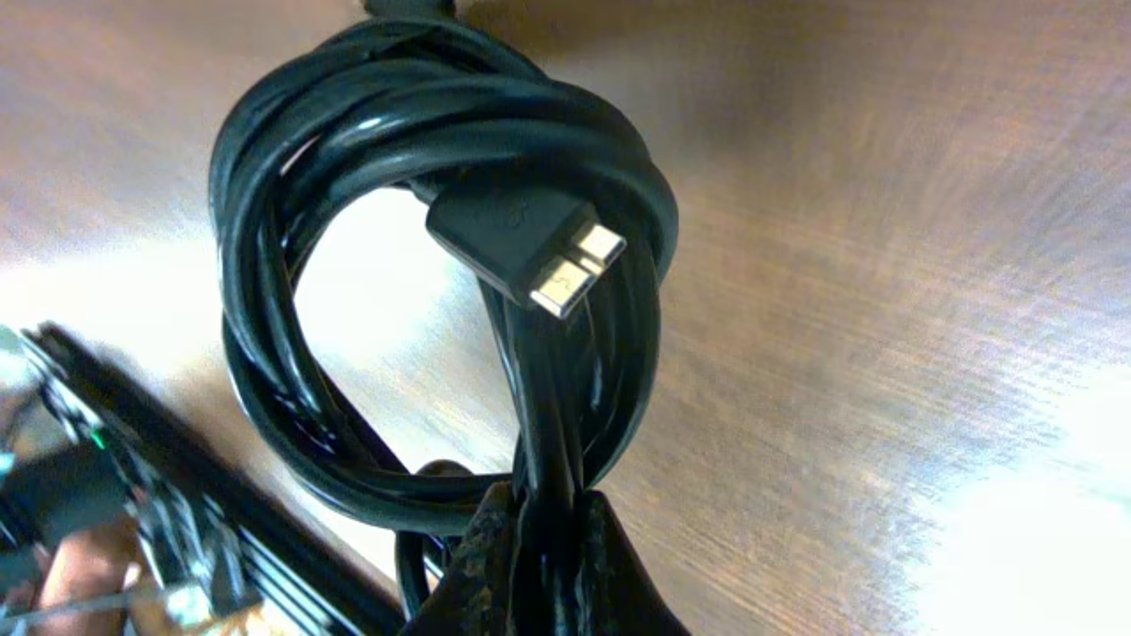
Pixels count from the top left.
> How long does the plug at column 520, row 228 measure from end to end?
1: 2.4 centimetres
2: 1.3 centimetres
1
> the plug at column 520, row 228, width
1: 3.3 centimetres
2: 1.6 centimetres
2
